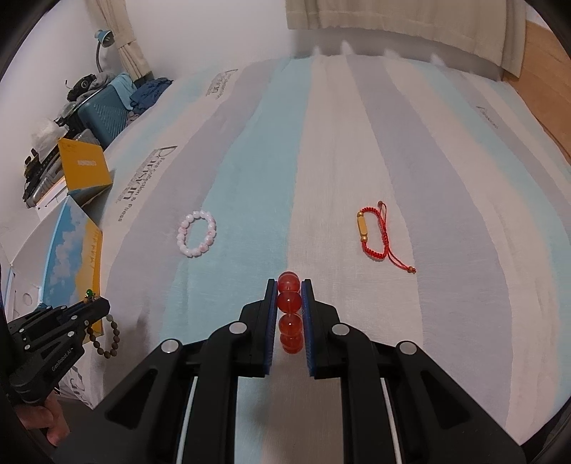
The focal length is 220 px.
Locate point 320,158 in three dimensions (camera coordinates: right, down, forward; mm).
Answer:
(50, -127, 361)

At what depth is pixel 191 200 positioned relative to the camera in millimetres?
339

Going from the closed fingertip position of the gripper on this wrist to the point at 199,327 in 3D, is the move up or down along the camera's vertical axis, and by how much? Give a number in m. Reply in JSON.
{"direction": "down", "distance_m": 0.070}

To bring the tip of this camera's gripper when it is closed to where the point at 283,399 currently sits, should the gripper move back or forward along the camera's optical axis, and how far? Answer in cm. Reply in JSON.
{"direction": "forward", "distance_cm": 3.7}

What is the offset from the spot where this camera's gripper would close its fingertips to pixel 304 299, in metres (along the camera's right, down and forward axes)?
(0.005, -0.004, -0.025)

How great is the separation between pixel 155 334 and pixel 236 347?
0.725ft

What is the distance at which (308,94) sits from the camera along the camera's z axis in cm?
55.0

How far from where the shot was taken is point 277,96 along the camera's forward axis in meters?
0.57

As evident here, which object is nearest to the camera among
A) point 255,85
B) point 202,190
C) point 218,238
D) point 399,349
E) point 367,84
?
point 399,349

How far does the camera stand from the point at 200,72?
83.2 centimetres

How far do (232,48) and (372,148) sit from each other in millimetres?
957

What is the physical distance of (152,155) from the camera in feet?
1.59

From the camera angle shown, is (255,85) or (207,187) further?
(255,85)

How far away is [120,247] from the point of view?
299mm

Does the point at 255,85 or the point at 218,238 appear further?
the point at 255,85

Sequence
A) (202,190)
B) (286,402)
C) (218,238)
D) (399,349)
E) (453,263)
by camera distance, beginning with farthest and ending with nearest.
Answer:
1. (202,190)
2. (218,238)
3. (453,263)
4. (286,402)
5. (399,349)

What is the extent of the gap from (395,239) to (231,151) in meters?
0.35

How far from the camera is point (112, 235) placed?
32.1cm

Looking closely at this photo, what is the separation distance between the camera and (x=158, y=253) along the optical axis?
0.28 meters

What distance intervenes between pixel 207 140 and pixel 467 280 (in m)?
0.57

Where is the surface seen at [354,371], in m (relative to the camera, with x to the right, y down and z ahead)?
(0.019, 0.041, 0.054)

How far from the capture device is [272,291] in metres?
0.11

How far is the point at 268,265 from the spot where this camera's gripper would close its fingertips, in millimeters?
125

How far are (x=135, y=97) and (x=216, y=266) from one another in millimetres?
1157

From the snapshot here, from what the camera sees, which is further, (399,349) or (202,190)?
(202,190)

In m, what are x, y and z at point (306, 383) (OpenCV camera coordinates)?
(0.014, 0.144, 0.173)

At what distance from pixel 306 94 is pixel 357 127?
24.5 centimetres
